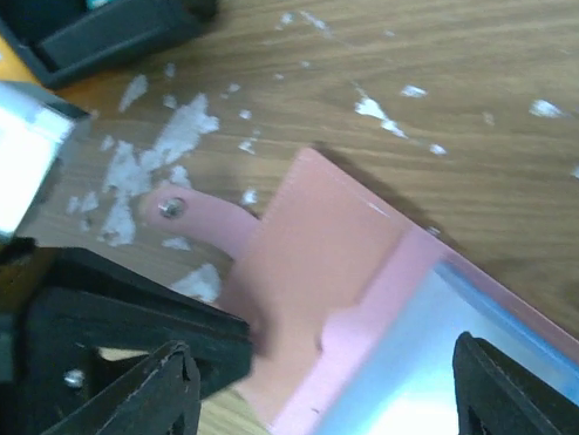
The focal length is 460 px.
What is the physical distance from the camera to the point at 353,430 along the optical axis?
0.173 meters

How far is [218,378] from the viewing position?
0.179m

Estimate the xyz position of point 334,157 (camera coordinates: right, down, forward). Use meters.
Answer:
(0.019, -0.025, 0.195)

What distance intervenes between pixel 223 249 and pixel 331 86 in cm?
9.1

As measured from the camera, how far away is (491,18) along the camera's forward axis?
0.163 metres

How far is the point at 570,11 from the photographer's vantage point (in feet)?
0.485

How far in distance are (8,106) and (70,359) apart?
3.03 inches

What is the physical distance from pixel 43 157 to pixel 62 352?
60mm

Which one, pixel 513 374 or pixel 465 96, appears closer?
pixel 513 374

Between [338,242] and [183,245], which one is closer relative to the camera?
[338,242]

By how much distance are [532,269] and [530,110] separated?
5.4 cm

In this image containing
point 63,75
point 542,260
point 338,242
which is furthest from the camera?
point 63,75

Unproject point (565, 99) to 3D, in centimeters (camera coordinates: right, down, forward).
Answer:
(9.2, -4.0, 14.5)

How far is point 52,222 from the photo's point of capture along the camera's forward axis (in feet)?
1.030

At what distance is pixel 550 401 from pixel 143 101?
0.264 m

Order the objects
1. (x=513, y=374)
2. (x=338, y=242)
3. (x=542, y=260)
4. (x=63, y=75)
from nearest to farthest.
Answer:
(x=513, y=374)
(x=542, y=260)
(x=338, y=242)
(x=63, y=75)

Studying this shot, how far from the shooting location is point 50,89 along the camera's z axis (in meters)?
0.280

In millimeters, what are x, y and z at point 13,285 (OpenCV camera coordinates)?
(-88, 22, 154)

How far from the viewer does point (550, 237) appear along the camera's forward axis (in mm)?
143

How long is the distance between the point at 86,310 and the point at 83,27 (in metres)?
0.163

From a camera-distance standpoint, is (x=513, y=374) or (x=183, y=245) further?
(x=183, y=245)

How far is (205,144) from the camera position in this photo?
0.790 feet

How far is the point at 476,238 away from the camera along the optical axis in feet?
0.513
